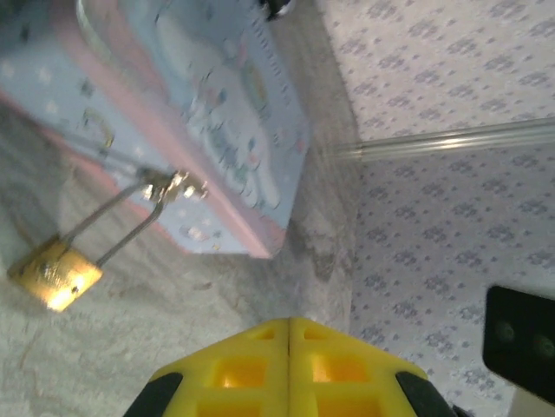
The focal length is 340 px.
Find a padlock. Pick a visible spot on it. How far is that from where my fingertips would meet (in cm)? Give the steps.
Where the fingertips would meet: pixel (286, 337), depth ≈ 9.3 cm
Padlock: pixel (55, 273), depth ≈ 15.1 cm
Forward = object depth − fingertip depth = 15.1 − 9.3 = 5.8 cm
Right of the fingertips ≈ -10.3 cm
Down from the fingertips ≈ -0.6 cm
Straight-line distance = √(forward² + right² + down²) = √(5.8² + (-10.3)² + (-0.6)²) = 11.8 cm
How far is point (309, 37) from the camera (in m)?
0.54
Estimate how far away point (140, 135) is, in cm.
14.7
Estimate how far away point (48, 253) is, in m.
0.15
